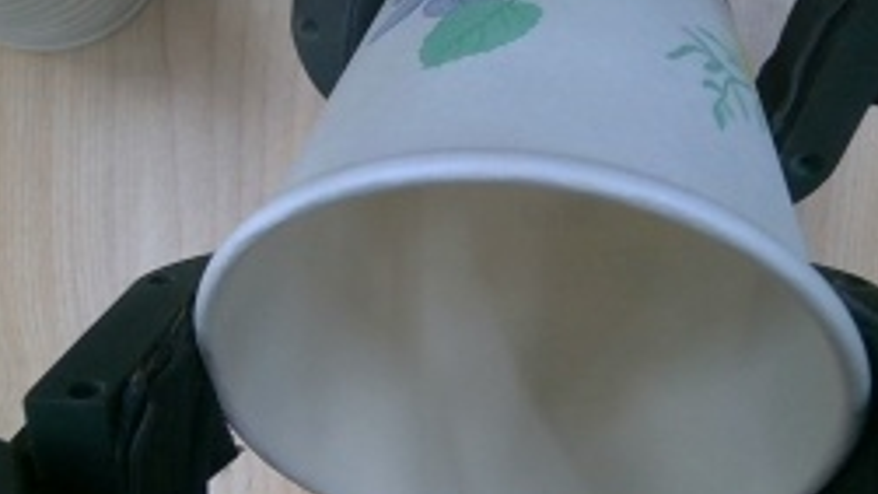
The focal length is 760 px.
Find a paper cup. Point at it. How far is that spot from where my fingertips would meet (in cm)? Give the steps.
Where the fingertips would meet: pixel (483, 307), depth ≈ 11.2 cm
Paper cup: pixel (533, 348), depth ≈ 11.0 cm
Forward = object depth - fingertip depth = 11.0 - 11.2 = -0.2 cm
Right of the fingertips ≈ 0.7 cm
Down from the fingertips ≈ 0.6 cm
Distance = √(forward² + right² + down²) = √((-0.2)² + 0.7² + 0.6²) = 0.9 cm
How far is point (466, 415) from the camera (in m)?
0.103
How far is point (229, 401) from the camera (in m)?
0.087
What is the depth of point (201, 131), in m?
0.216
